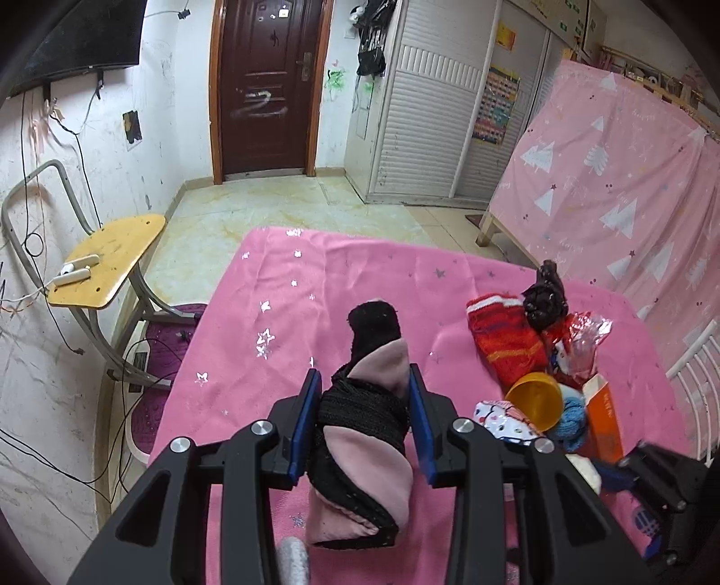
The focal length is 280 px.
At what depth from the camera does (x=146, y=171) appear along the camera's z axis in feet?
3.692

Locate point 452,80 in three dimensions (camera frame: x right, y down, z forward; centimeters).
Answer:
(61.8, -153.8, 133.0)

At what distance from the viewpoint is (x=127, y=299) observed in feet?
3.177

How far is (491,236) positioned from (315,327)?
184.6 centimetres

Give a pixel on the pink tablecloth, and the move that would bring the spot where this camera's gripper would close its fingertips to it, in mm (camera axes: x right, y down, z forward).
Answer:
(288, 315), offset (-52, -28, 63)

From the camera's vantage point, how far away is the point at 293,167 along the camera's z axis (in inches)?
85.05

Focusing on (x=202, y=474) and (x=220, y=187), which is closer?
(x=202, y=474)

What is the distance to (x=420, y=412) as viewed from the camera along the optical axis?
0.285 ft

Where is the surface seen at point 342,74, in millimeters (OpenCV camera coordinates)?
(-155, -1833, 1600)

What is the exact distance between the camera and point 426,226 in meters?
1.859

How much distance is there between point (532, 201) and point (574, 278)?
505 mm

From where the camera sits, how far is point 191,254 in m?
1.350

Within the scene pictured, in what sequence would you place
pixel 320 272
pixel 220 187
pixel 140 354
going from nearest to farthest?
pixel 320 272 → pixel 140 354 → pixel 220 187

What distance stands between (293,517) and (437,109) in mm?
2089

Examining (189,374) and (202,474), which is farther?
(189,374)

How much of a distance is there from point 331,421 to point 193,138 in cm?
247.6

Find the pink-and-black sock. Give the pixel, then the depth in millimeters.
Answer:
[362,421], 91 millimeters

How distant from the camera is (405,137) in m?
1.621

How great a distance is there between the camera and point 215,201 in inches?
69.88
